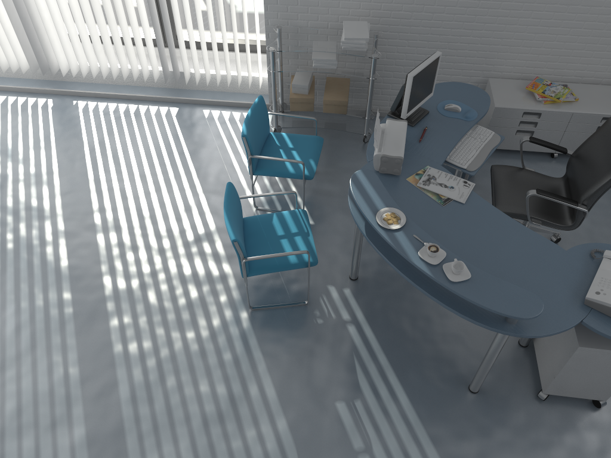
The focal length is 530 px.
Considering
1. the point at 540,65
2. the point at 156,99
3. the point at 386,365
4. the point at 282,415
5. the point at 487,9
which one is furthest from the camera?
the point at 156,99

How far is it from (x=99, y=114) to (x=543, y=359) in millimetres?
4213

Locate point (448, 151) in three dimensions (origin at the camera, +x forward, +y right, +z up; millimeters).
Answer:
(3424, 925, 504)

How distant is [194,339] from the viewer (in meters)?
3.35

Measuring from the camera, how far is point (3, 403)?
306 cm

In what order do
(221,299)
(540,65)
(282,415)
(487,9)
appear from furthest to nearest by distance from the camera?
(540,65) > (487,9) > (221,299) > (282,415)

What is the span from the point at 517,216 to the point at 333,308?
4.47 feet

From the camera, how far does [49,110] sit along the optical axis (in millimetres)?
4972

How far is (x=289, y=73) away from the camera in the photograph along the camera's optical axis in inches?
187

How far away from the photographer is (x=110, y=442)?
2.91 m

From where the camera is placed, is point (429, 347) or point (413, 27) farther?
point (413, 27)

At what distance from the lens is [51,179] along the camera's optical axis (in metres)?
4.33

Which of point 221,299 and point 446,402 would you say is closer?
point 446,402

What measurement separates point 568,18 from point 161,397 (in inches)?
159

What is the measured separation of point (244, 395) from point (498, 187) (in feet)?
7.16

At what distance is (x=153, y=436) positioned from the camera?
2.94 m

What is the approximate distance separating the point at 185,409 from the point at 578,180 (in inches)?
112

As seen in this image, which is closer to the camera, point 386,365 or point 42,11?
point 386,365

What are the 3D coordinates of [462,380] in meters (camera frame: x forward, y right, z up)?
(3.17, 0.94, -0.91)

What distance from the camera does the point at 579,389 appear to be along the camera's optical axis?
9.70 ft

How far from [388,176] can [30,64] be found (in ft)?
12.5

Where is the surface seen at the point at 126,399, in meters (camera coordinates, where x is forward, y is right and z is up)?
(3.08, -1.04, -0.99)

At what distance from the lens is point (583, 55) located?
4.32 meters
